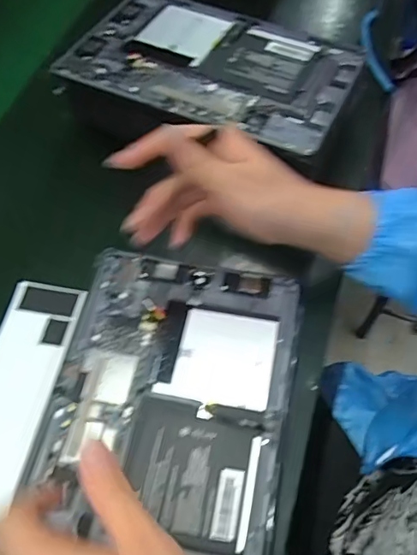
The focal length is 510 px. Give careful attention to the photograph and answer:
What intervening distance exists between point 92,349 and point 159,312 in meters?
0.059

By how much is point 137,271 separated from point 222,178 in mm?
132

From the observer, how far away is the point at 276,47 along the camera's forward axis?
50.5 centimetres

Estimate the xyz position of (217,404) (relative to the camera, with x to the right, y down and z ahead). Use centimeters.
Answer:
(0.6, 9.3, 37.0)

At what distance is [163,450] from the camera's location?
35.6 centimetres

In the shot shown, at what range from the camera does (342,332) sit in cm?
117.1

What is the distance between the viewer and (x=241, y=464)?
34.8 cm

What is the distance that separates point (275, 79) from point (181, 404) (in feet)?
0.997

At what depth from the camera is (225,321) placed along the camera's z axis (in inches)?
16.05

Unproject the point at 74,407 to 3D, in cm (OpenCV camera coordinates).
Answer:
(-9.7, 9.5, 37.5)

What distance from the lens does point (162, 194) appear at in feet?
1.161

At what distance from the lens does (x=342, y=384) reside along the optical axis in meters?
0.588

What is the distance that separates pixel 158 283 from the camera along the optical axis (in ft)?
1.408

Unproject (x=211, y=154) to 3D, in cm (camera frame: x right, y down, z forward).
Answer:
(0.2, -8.3, 34.7)

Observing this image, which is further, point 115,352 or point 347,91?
point 347,91

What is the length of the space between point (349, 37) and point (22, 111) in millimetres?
445

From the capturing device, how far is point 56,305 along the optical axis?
449mm

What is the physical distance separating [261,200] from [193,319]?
114mm

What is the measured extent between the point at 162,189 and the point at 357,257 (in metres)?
0.159

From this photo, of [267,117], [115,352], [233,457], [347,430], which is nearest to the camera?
[233,457]

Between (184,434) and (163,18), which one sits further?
(163,18)

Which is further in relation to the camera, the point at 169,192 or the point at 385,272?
the point at 385,272

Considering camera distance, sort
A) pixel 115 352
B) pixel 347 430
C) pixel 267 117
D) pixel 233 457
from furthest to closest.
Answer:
pixel 347 430 > pixel 267 117 > pixel 115 352 > pixel 233 457
